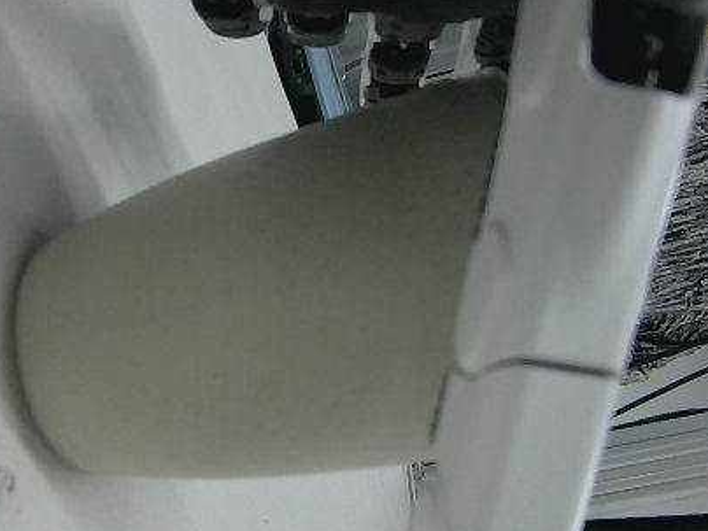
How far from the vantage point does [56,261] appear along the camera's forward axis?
16.4cm

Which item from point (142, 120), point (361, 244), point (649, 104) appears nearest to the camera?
point (649, 104)

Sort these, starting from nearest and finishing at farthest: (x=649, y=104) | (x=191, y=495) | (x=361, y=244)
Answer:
1. (x=649, y=104)
2. (x=361, y=244)
3. (x=191, y=495)

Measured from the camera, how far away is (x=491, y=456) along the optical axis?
3.65 inches

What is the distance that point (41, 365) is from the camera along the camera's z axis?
0.158m

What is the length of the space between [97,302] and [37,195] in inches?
1.84

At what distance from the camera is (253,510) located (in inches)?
11.55

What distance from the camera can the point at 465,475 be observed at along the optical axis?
96 millimetres

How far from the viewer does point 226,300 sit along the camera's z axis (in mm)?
144

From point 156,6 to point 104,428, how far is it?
207 mm

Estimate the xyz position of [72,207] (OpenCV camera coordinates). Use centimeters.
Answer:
(-7.2, -1.5, 20.3)

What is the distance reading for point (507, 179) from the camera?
0.084 meters

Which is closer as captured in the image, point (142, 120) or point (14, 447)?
point (14, 447)

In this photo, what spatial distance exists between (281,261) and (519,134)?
68mm

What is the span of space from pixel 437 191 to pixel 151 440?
0.072m

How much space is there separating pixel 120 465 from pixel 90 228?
0.049 metres

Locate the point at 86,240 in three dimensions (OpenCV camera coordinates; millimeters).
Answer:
(-55, -5, 163)

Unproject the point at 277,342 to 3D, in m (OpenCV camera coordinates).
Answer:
(-0.013, 0.013, 0.142)

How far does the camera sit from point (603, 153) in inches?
3.07

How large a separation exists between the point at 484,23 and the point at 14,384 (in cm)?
11.5

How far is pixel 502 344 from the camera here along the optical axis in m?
0.088

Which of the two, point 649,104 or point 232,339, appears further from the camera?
point 232,339

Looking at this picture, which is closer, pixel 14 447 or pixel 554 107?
pixel 554 107
